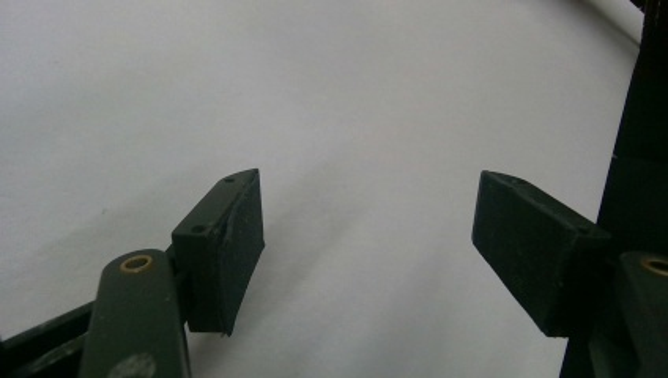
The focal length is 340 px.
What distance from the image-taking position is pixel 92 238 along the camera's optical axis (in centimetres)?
11.3

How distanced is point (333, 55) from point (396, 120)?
2.02 inches

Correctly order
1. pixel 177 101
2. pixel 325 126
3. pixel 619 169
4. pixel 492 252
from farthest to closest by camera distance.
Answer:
pixel 619 169, pixel 325 126, pixel 177 101, pixel 492 252

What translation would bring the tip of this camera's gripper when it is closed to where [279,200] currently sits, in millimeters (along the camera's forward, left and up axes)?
(32, 33, -3)

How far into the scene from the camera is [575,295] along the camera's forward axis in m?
0.071

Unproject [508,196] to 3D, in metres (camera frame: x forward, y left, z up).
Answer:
(0.089, -0.045, -0.002)

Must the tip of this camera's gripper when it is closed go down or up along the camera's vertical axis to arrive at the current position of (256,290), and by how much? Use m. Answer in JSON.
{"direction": "down", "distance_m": 0.035}

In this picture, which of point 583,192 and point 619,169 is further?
point 619,169

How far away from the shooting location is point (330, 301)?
134 mm

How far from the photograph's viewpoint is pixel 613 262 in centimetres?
6.7

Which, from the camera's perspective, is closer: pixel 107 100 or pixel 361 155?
pixel 107 100

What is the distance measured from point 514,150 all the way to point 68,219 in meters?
0.232

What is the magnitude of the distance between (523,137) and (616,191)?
0.293 ft

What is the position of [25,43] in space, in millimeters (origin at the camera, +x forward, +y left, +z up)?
(132, 120, 57)

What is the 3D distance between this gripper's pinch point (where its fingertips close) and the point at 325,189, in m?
0.045

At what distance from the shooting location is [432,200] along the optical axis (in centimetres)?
17.5

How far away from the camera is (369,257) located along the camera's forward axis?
14.8 cm

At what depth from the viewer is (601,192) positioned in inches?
9.29

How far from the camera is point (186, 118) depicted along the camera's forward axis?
0.143 m

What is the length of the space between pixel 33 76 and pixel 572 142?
0.312 meters

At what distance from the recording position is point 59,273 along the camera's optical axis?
10.5 cm

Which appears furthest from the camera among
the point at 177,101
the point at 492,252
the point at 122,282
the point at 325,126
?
the point at 325,126

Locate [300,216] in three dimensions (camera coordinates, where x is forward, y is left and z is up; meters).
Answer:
(0.144, 0.014, -0.011)

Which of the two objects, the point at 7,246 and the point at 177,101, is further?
the point at 177,101

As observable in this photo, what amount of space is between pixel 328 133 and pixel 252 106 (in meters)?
0.038

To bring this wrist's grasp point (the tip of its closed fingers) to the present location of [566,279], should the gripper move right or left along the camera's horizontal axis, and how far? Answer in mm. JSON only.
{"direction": "right", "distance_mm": 38}

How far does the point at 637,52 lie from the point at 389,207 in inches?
15.43
